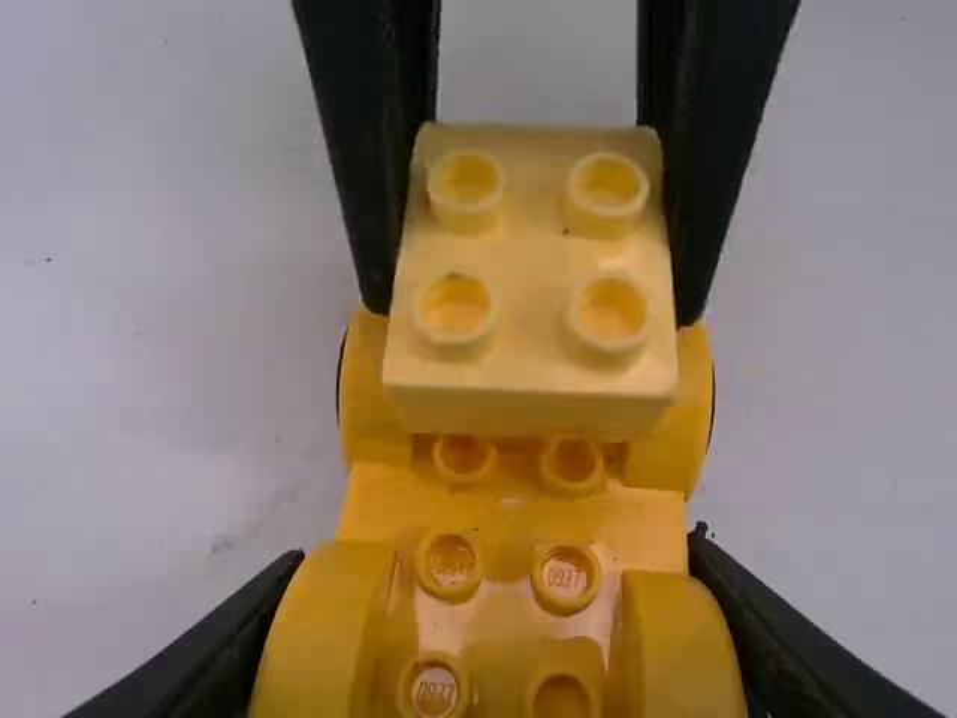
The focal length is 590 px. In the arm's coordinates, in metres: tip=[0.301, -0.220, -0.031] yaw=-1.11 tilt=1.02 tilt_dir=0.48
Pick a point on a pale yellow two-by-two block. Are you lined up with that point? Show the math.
Pale yellow two-by-two block: pixel (531, 286)
Where the gripper would land, going straight down: (494, 576)
Offset right in the image ≈ 0.006 m
Offset up in the image ≈ 0.024 m
Image right, in the arm's axes = (cos(yaw), sin(yaw)) = (cos(-1.11), sin(-1.11)) = (0.445, -0.896)
Image up, in the arm's axes = (-sin(yaw), cos(yaw)) = (0.896, 0.445)
Move = offset right * image right + offset up * image up = 0.006 * (0.445, -0.896) + 0.024 * (0.896, 0.445) = (0.024, 0.005) m
Goal = tip + move = (0.301, -0.220) + (0.024, 0.005) = (0.325, -0.215) m
Length of the move = sqrt(0.024^2 + 0.005^2) = 0.025 m
Lined up (within 0.02 m)? 0.025 >= 0.02, so no
